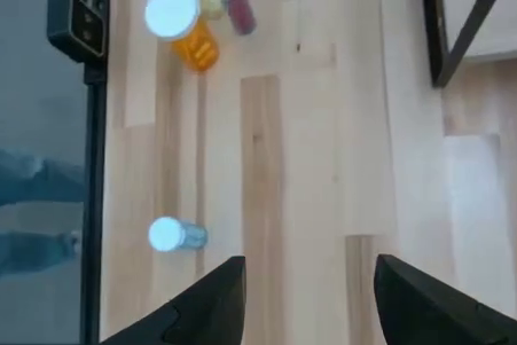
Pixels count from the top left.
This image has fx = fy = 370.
> A crop window starts centred on the image; to move it farther from the white cap at (170, 30), should it slide right or left?
right
> To nudge the white cap at (170, 30) with the gripper, which way should the gripper head, right or left, from the camera's view?
left
